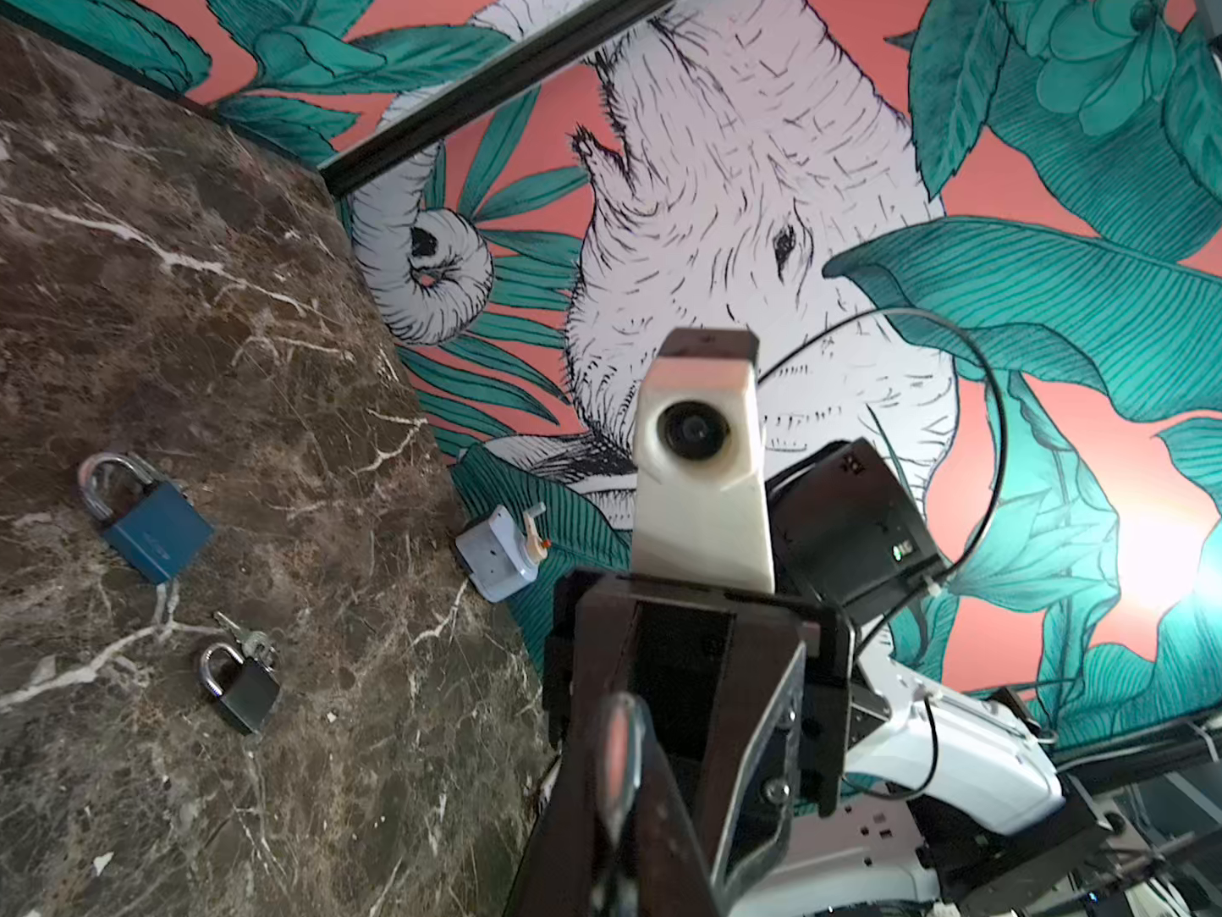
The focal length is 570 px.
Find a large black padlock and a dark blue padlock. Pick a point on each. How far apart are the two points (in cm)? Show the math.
Large black padlock: pixel (244, 702), depth ≈ 33.3 cm
Dark blue padlock: pixel (160, 536), depth ≈ 31.7 cm
Difference across the image ≈ 10.0 cm
Depth difference = 33.3 − 31.7 = 1.6 cm
Total distance = √(difference across the image² + depth difference²) = √(10.0² + 1.6²) = 10.1 cm
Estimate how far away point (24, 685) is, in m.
0.251
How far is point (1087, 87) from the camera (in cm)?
61.9
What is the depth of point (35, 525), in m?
0.277
